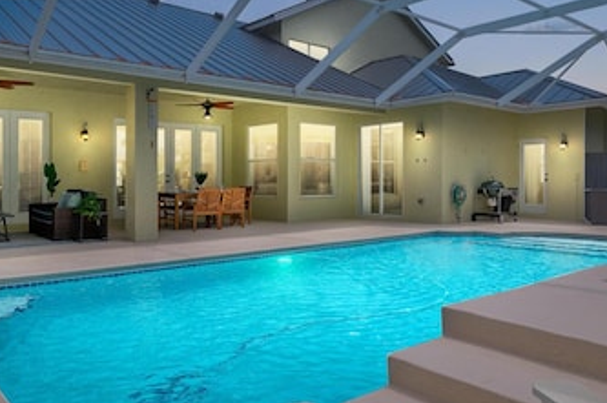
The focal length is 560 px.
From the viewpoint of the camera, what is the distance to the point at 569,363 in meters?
3.08

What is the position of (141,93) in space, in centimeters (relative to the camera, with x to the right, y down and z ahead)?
(-269, -178, 928)

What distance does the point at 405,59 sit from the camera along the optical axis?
51.1ft

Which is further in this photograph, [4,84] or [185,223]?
[185,223]

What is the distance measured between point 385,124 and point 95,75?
730 centimetres

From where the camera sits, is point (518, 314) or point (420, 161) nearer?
point (518, 314)

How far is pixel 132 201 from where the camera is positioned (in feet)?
30.7

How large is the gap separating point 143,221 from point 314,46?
340 inches

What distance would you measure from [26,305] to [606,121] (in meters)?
13.7

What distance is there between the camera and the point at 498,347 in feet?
11.1

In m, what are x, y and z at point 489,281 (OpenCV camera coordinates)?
(2.28, 0.99, 6.95)

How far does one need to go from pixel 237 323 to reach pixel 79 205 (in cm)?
531

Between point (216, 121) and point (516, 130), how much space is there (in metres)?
7.55

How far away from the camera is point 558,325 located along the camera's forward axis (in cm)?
334

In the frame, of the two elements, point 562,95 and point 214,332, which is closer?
point 214,332

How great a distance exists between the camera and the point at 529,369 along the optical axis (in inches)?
121

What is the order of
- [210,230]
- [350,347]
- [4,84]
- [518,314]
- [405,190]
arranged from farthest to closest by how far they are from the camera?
[405,190] > [210,230] > [4,84] > [350,347] > [518,314]

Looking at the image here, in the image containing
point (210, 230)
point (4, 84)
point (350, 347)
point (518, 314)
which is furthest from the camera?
point (210, 230)

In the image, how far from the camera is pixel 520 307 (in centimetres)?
381

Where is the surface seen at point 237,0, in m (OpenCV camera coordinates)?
(-0.94, -2.86, 8.07)

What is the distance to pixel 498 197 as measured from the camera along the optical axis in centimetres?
1284

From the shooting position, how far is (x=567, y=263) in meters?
8.27

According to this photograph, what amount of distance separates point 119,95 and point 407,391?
33.8 ft
